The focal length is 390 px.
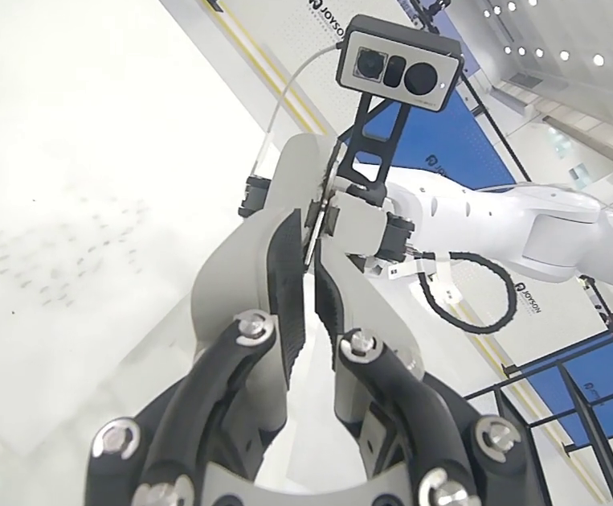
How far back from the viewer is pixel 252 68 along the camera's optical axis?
2912 millimetres

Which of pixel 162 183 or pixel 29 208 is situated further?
pixel 162 183

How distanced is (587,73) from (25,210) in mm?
9517

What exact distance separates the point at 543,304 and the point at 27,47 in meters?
4.38

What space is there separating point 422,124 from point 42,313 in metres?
3.17

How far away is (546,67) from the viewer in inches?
290.07

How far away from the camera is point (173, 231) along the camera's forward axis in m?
0.38

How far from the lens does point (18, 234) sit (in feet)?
0.86

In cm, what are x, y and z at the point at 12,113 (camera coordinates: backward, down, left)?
(-30.1, -11.1, 23.5)

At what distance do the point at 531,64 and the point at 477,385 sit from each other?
7.07 meters

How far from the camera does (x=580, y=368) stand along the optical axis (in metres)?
3.84

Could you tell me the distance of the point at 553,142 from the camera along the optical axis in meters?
6.36

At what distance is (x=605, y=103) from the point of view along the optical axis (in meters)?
6.70

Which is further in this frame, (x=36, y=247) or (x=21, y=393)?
(x=36, y=247)

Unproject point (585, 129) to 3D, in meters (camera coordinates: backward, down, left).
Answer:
(-6.451, -2.188, -4.930)

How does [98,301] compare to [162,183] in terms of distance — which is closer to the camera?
[98,301]

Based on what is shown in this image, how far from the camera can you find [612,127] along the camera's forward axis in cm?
653.9

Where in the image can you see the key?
(314,237)
